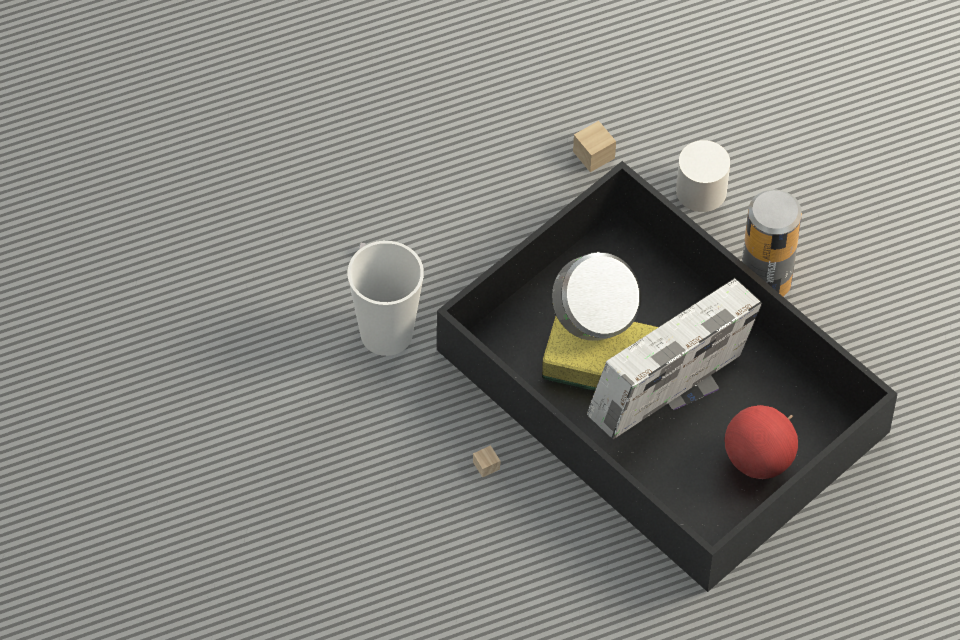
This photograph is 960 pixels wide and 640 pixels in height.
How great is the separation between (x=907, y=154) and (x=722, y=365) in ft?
1.113

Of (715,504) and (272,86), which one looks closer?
(715,504)

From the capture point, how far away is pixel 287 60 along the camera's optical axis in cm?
412.1

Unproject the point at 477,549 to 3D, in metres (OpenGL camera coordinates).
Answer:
(-0.002, -0.224, -3.814)

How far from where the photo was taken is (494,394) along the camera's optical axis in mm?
3891

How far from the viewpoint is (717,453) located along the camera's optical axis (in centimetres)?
387.1

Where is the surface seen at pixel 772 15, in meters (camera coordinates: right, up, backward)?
(0.311, 0.324, -4.159)

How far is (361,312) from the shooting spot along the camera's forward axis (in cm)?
386.4

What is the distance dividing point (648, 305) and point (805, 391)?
184 millimetres

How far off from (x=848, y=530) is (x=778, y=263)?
280 mm

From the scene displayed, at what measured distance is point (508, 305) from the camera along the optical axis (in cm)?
396.0

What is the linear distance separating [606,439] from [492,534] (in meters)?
0.155

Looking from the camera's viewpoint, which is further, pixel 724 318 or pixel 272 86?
pixel 272 86

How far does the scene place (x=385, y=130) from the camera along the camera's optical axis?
4075mm

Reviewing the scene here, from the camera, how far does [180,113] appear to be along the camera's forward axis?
408.4 centimetres

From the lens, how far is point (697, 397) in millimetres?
3904

